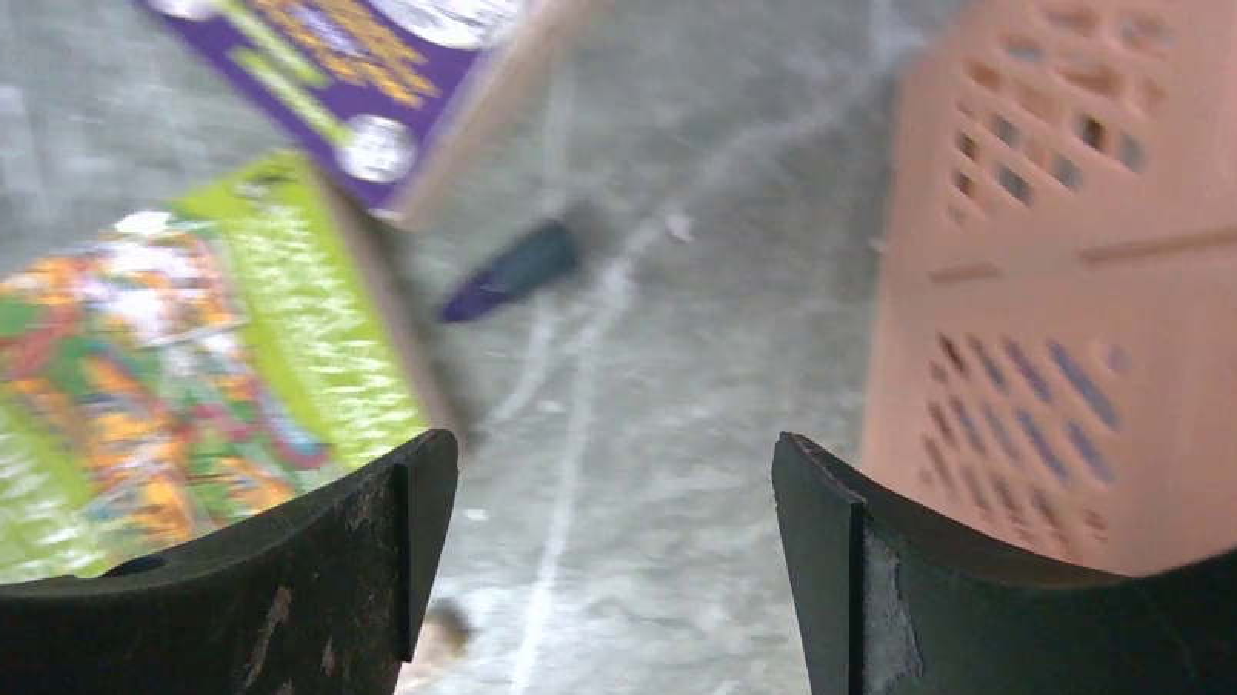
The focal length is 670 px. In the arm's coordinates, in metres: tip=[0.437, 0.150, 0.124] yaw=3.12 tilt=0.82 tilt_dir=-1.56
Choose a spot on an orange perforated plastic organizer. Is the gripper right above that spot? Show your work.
Orange perforated plastic organizer: pixel (1074, 423)
Spot straight below the gripper: (639, 399)
Gap right in the picture ≈ 0.094 m
Gap up in the picture ≈ 0.007 m (measured parallel to the ground, though from here the point appears below the landing spot)
Picture right, in the arm's axes = (cos(yaw), sin(yaw)) = (cos(3.12), sin(3.12)) = (-1.000, 0.022)
Picture up, in the arm's axes = (-sin(yaw), cos(yaw)) = (-0.022, -1.000)
Move = gap right · picture right + gap up · picture up = 0.094 · (-1.000, 0.022) + 0.007 · (-0.022, -1.000) = (-0.094, -0.005) m
New position = tip + move = (0.437, 0.150) + (-0.094, -0.005) = (0.343, 0.145) m
Length of the move = √((-0.094)² + (-0.005)²) = 0.094 m
Lined up (within 0.02 m)? 0.094 ≥ 0.02, so no
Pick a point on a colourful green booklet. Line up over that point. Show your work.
Colourful green booklet: pixel (203, 375)
Spot straight below the gripper: (639, 399)
Gap right in the picture ≈ -0.159 m
Gap up in the picture ≈ 0.011 m
Picture right, in the arm's axes = (cos(yaw), sin(yaw)) = (cos(3.12), sin(3.12)) = (-1.000, 0.022)
Picture up, in the arm's axes = (-sin(yaw), cos(yaw)) = (-0.022, -1.000)
Move = gap right · picture right + gap up · picture up = -0.159 · (-1.000, 0.022) + 0.011 · (-0.022, -1.000) = (0.159, -0.014) m
New position = tip + move = (0.437, 0.150) + (0.159, -0.014) = (0.596, 0.136) m
Length of the move = √(0.159² + (-0.014)²) = 0.160 m
Lined up already (within 0.02 m)? 0.160 ≥ 0.02, so no
